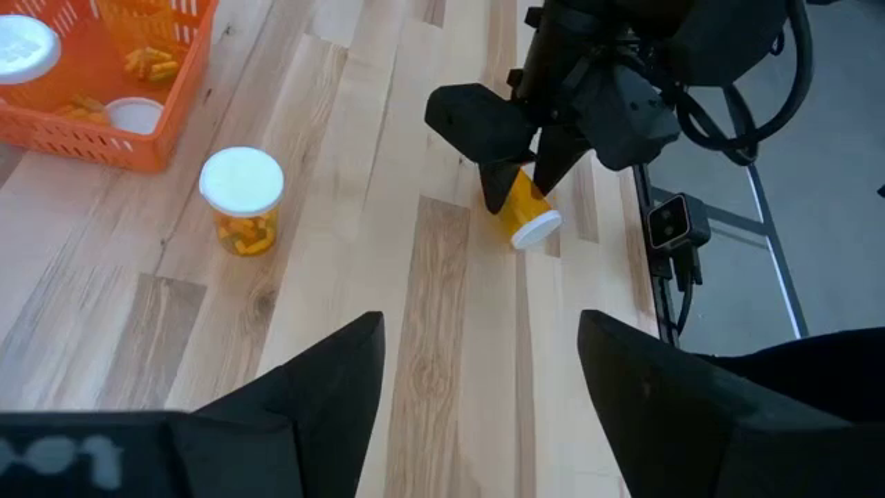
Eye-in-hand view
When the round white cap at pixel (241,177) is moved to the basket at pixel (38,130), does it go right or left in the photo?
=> Left.
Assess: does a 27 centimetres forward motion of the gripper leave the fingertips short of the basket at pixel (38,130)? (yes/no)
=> No.
